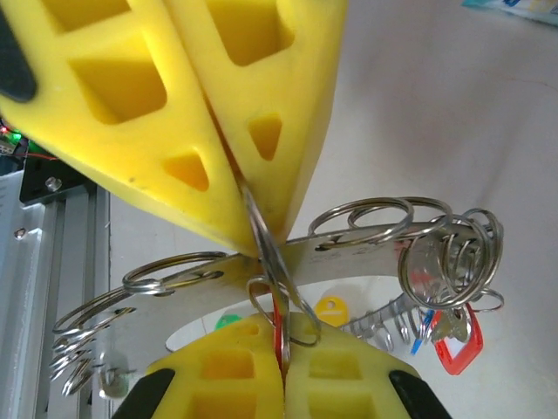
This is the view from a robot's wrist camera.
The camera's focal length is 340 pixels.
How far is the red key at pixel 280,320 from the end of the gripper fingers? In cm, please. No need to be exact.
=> 2 cm
